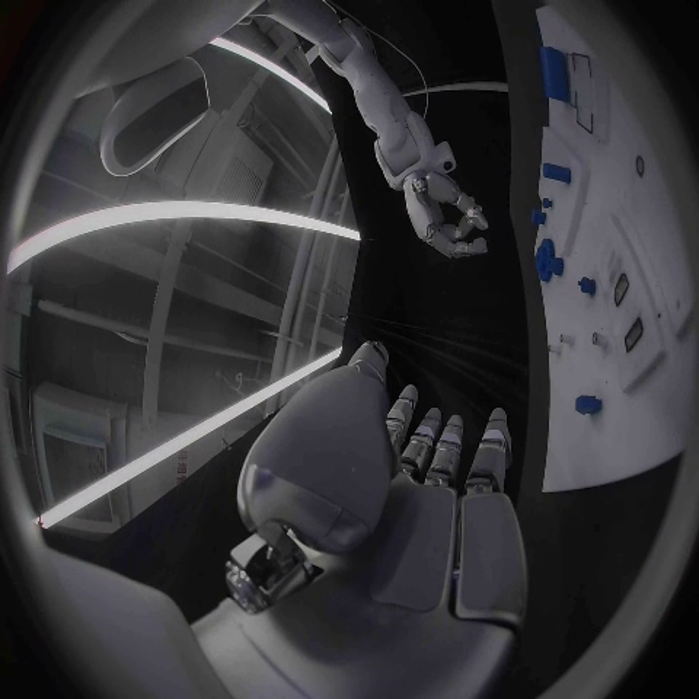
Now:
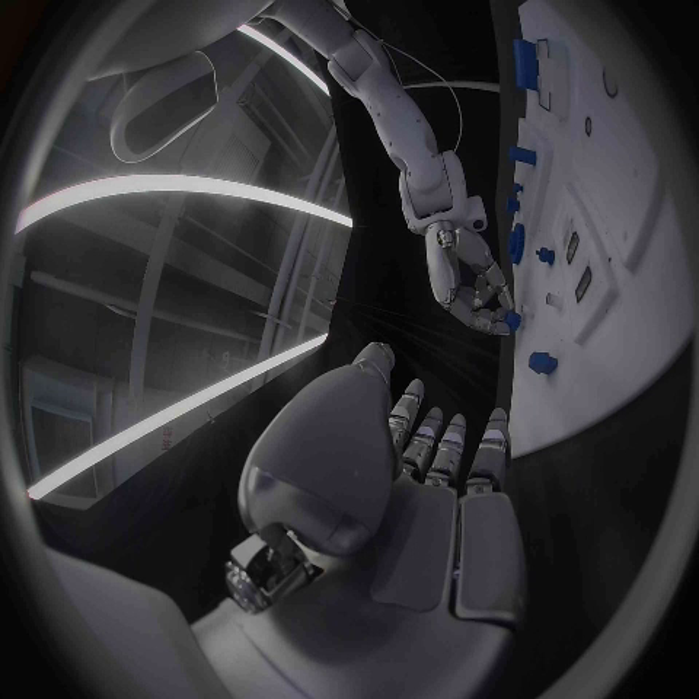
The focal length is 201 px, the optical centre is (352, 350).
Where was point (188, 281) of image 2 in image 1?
[198, 306]
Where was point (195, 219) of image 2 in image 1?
[202, 243]
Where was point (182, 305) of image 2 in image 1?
[193, 329]
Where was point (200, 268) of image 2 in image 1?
[209, 292]
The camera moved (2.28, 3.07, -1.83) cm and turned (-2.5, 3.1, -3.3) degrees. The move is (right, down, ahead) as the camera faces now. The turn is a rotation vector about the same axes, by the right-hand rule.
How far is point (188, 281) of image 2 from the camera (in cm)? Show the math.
Match in image 1: (198, 306)
Lens distortion: too large to triangulate
Depth by eye ≈ 159.0 cm
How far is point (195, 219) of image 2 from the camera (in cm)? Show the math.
Match in image 1: (202, 243)
Lens distortion: too large to triangulate
Depth by eye ≈ 152.5 cm
